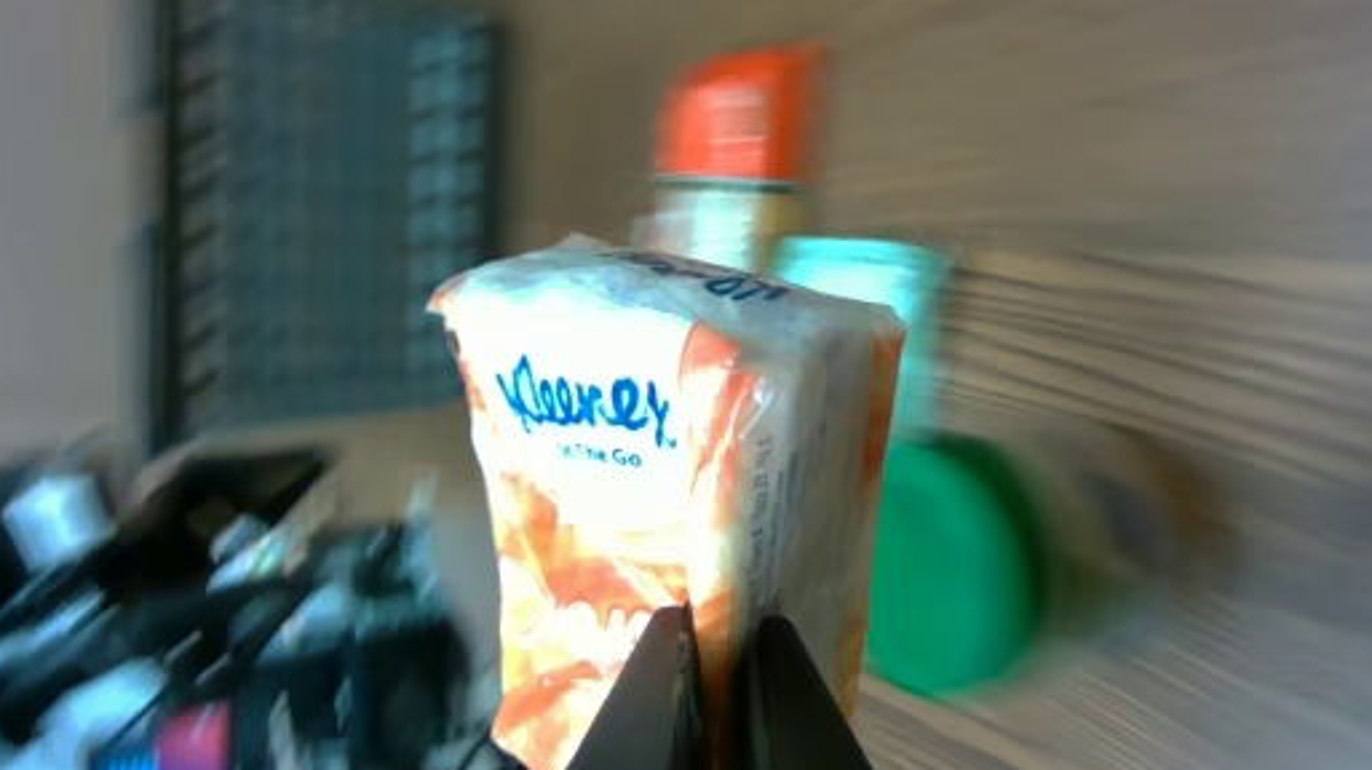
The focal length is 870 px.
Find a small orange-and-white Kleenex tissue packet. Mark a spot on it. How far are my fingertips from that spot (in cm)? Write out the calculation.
Where the fingertips would meet: pixel (731, 656), depth ≈ 9.5 cm
Small orange-and-white Kleenex tissue packet: pixel (683, 383), depth ≈ 8.7 cm
Ahead = object depth − fingertip depth = 8.7 − 9.5 = -0.8 cm
Right of the fingertips ≈ -0.5 cm
Down from the fingertips ≈ -3.0 cm
Straight-line distance = √(ahead² + right² + down²) = √((-0.8)² + (-0.5)² + (-3.0)²) = 3.1 cm
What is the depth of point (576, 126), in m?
0.68
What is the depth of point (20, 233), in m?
0.87
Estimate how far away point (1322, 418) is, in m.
0.22
